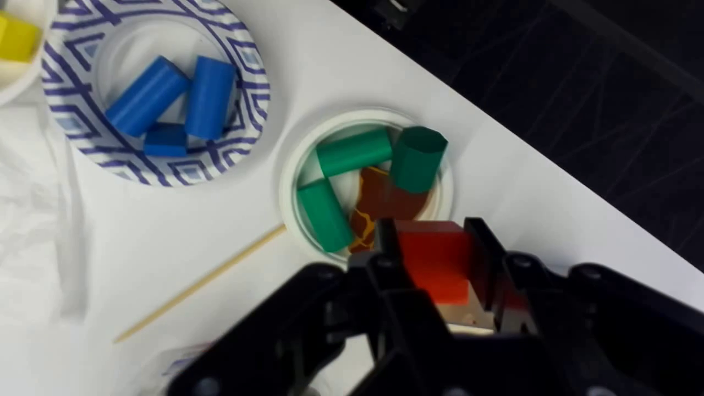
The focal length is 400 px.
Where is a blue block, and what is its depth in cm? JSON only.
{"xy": [216, 73], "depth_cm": 31.5}
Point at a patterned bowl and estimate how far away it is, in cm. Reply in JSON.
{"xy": [111, 34], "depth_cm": 31.0}
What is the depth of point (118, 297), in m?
0.38
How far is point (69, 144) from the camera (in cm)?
34.2
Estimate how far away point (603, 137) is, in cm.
118.6
